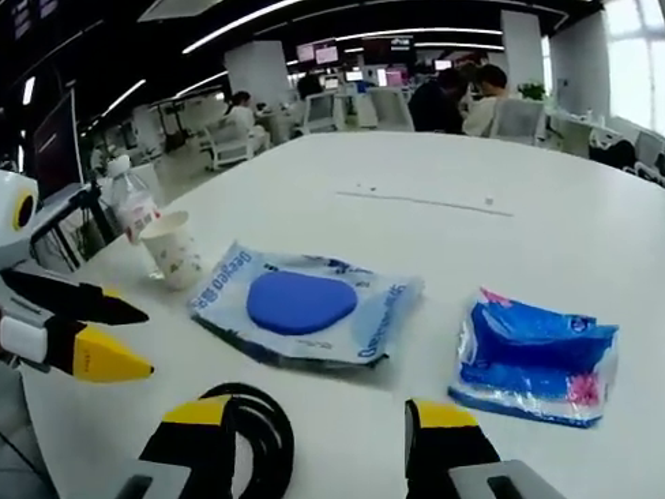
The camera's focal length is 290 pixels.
Depth reading at the spot at [523, 318]?
[A] 19.7 cm
[B] 34.8 cm
[C] 108.1 cm
[D] 61.3 cm
A
If I'm looking through this camera, how far away is the spot at [274, 116]?
[A] 617.8 cm
[B] 319.3 cm
[C] 1195.5 cm
B
Which of the spot at [543, 336] and the spot at [394, 47] is at the front, depth-wise?
[A] the spot at [543, 336]
[B] the spot at [394, 47]
A
How far does the spot at [401, 334] sit from the spot at [523, 318]?
[A] 10.9 cm
[B] 3.4 cm
[C] 6.1 cm
A
Please tell me whether the spot at [401, 334] or the spot at [417, 416] is farther from the camera.
[A] the spot at [401, 334]
[B] the spot at [417, 416]
A
The spot at [269, 312] is how far from the camera?
[A] 24.7 cm
[B] 16.5 cm
A
